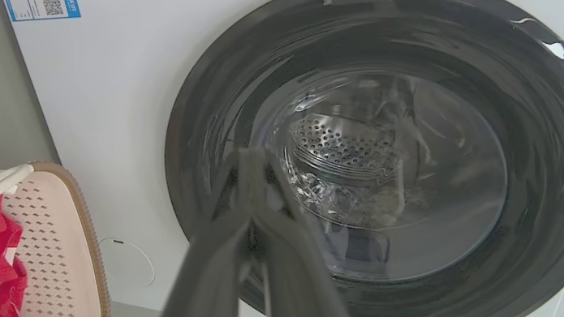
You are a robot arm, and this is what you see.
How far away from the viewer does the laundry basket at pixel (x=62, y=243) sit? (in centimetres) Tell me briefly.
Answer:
The laundry basket at pixel (x=62, y=243) sits 48.8 cm from the camera.
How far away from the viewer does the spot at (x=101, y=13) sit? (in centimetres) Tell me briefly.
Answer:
The spot at (x=101, y=13) sits 44.6 cm from the camera.
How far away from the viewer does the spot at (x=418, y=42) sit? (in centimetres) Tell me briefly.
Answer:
The spot at (x=418, y=42) sits 40.0 cm from the camera.
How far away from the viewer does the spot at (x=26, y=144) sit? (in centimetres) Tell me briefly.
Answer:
The spot at (x=26, y=144) sits 54.0 cm from the camera.
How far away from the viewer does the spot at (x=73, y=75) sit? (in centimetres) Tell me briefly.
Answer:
The spot at (x=73, y=75) sits 49.2 cm from the camera.
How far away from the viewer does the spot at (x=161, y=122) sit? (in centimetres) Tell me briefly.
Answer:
The spot at (x=161, y=122) sits 50.6 cm from the camera.
